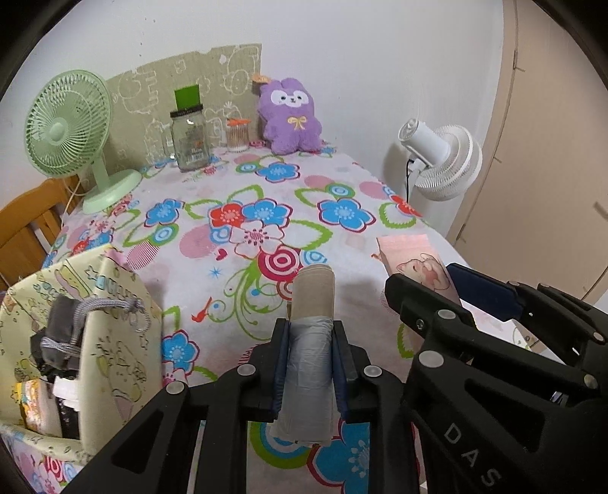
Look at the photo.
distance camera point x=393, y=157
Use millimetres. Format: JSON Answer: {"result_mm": 769}
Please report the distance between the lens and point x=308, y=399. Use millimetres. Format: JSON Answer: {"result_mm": 90}
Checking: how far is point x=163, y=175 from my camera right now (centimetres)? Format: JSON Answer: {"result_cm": 42.8}
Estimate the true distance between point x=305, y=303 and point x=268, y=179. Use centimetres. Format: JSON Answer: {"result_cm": 32.8}
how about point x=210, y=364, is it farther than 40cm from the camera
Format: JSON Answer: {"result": false}
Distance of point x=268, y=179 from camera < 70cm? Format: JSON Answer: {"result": true}
